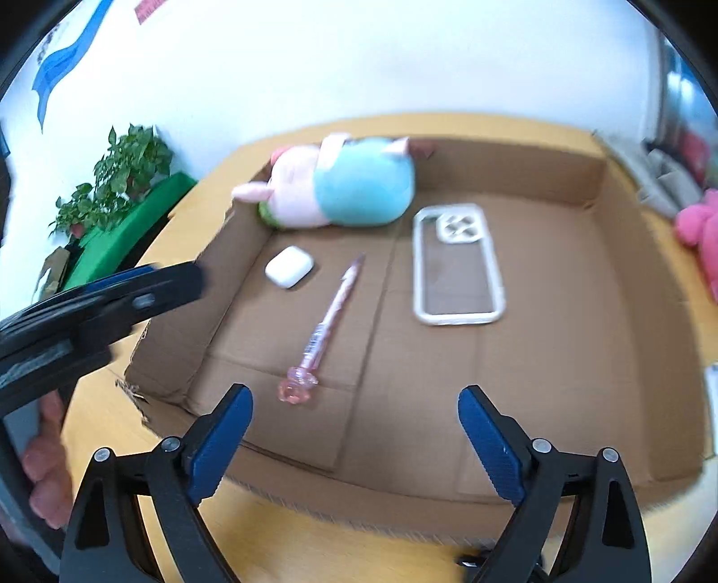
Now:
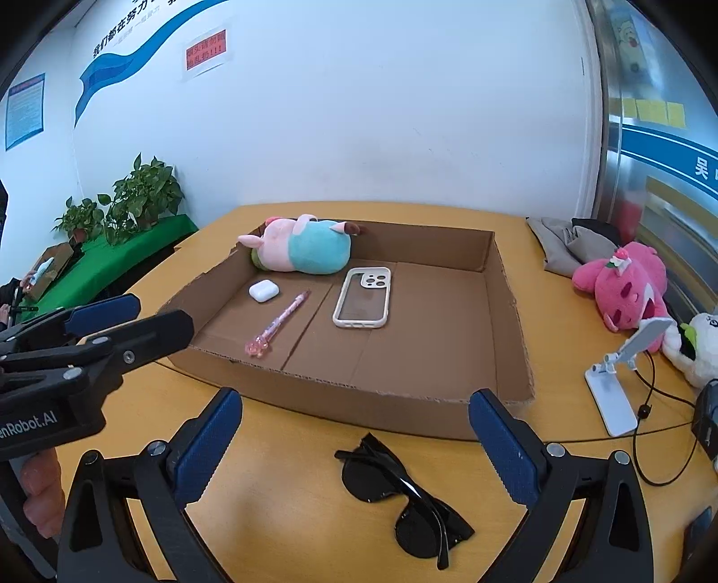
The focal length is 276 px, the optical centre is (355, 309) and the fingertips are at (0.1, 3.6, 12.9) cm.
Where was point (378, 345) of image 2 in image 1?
[497, 359]
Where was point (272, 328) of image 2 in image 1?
[317, 344]
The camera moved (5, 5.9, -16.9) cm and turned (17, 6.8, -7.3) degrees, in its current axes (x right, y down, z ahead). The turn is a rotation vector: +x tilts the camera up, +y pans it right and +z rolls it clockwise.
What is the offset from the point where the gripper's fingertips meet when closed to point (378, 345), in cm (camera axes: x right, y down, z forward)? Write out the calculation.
In image 1: (497, 359)
Lens distortion: significant, but it mostly cancels in the depth
With the camera's turn undone = (497, 359) rotated by (-17, -6.8, 7.3) degrees = (458, 463)
Shift in y = 463 - 345 = 118 px
Pixels from centre = 463 - 309 = 154 px
Depth = (focal length × move down - pixels from centre × move ahead) / shift = (276 × 5.9 - 154 × (-16.9)) / 118 = (1628.4 - (-2602.6)) / 118 = 4231 / 118 = 35.9 cm
Right of the camera = (x - centre x) × depth / focal length = (378 - 355) × 35.9 / 276 = 3.0 cm
Down from the camera = (y - centre y) × depth / focal length = (345 - 309) × 35.9 / 276 = 4.7 cm
From the fingertips = (right, down, depth) - fingertips = (3.0, 4.7, 35.9) - (0.1, 3.6, 12.9) = (2.9, 1.1, 23.0) cm
Between the fingers? no
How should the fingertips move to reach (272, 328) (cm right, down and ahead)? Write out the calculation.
In image 1: (317, 344)
Lens distortion: small
With the camera's turn undone = (317, 344) rotated by (-17, -6.8, 7.3) degrees = (268, 427)
Shift in y = 427 - 328 = 99 px
Pixels from centre = 427 - 309 = 118 px
Depth = (focal length × move down - pixels from centre × move ahead) / shift = (276 × 5.9 - 118 × (-16.9)) / 99 = (1628.4 - (-1994.2)) / 99 = 3622.6 / 99 = 36.6 cm
Right of the camera ≈ -11.4 cm
Down from the camera ≈ 2.5 cm
From the fingertips = (right, down, depth) - fingertips = (-11.4, 2.5, 36.6) - (0.1, 3.6, 12.9) = (-11.5, -1.1, 23.7) cm
Between the fingers? no
